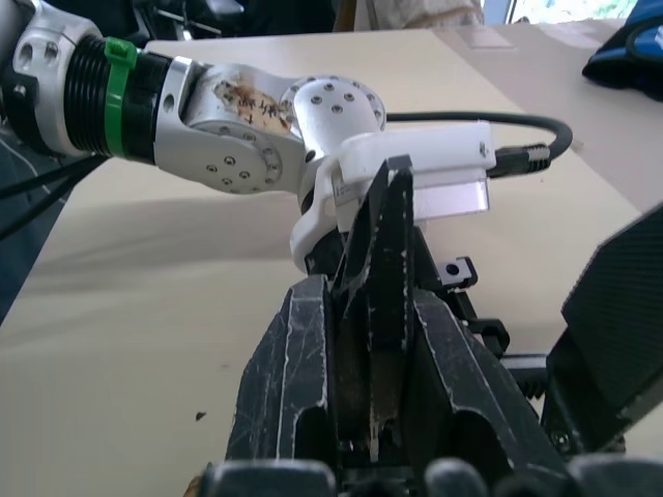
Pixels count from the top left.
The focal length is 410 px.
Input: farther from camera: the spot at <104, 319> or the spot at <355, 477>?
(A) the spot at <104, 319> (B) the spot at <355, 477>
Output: (A) the spot at <104, 319>
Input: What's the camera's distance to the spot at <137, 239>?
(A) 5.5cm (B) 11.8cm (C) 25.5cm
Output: (C) 25.5cm
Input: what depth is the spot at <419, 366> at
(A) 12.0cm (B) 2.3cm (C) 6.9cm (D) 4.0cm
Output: (C) 6.9cm
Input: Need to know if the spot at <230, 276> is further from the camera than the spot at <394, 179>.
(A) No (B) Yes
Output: (B) Yes
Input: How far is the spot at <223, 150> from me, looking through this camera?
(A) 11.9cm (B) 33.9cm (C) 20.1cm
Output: (C) 20.1cm
